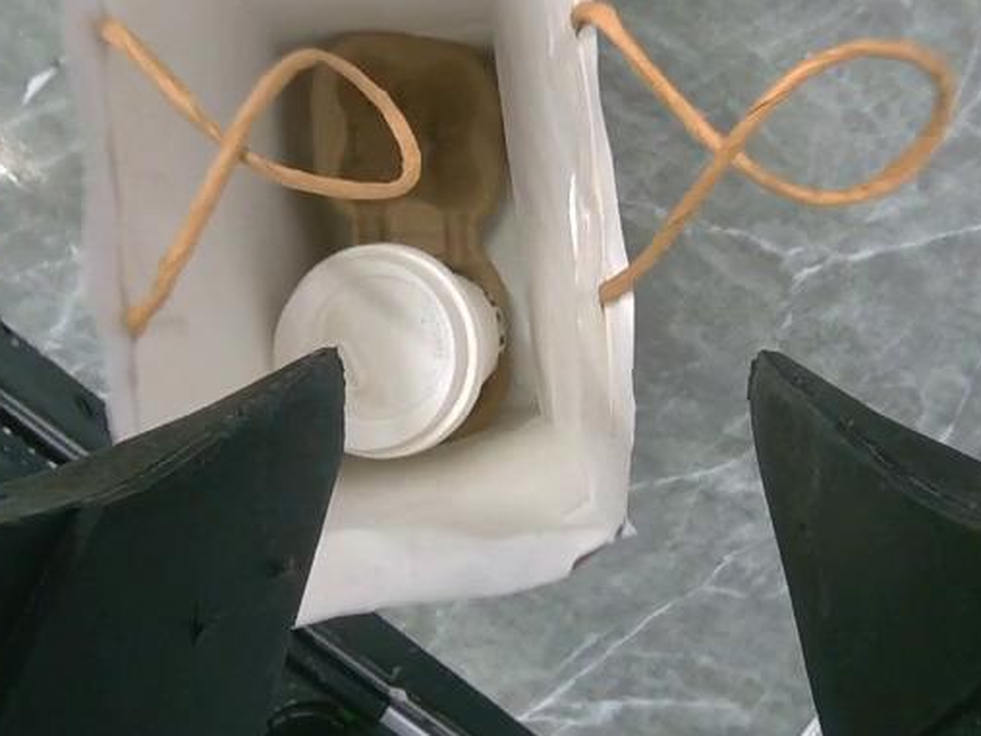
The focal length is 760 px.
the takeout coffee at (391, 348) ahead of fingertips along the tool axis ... 9 cm
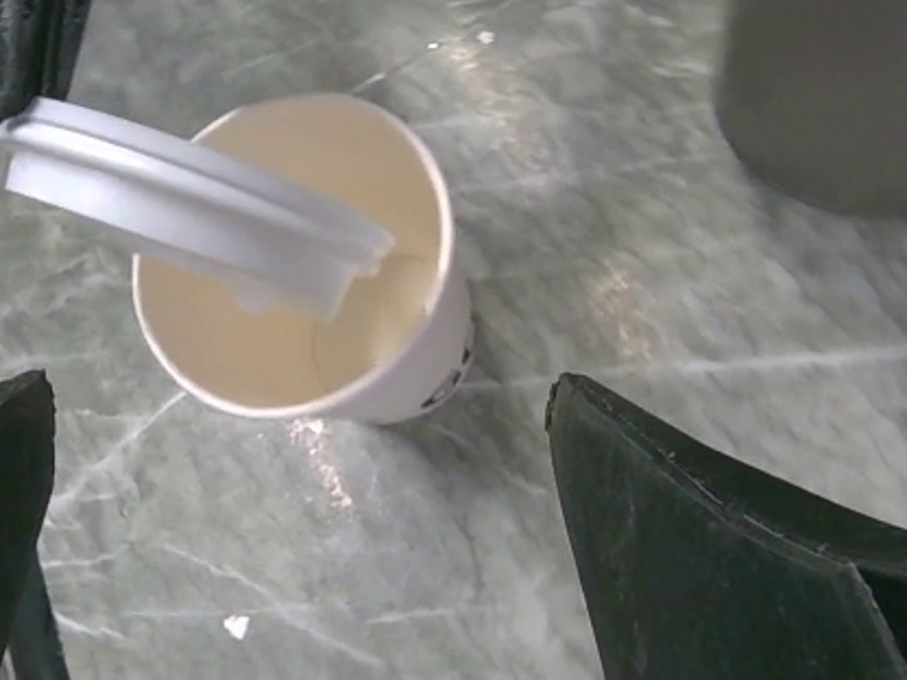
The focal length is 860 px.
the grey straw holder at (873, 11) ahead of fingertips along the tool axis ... 9 cm
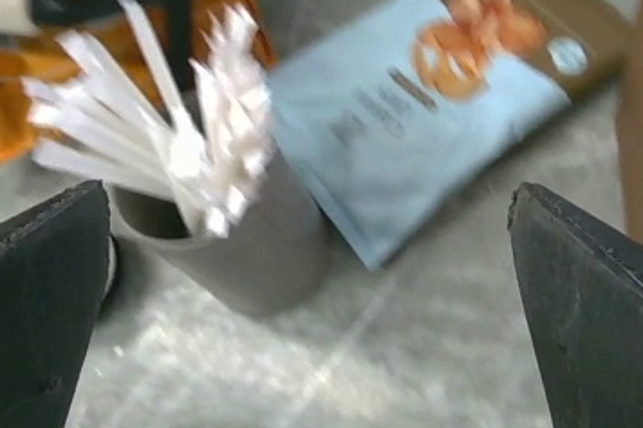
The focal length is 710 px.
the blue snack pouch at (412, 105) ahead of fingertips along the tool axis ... 28 cm
